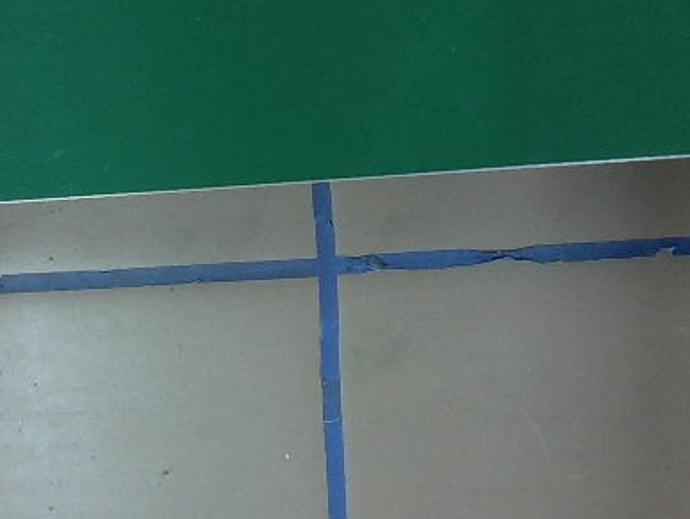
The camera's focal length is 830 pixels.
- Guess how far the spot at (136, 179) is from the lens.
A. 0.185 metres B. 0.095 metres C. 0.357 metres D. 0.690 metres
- C
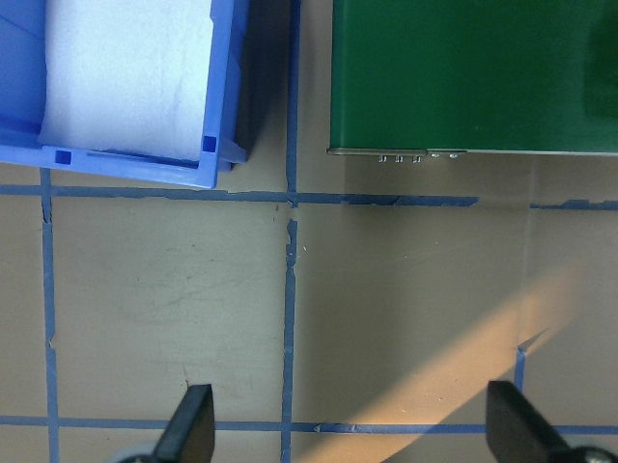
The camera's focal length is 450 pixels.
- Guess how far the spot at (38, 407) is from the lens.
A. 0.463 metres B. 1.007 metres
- A
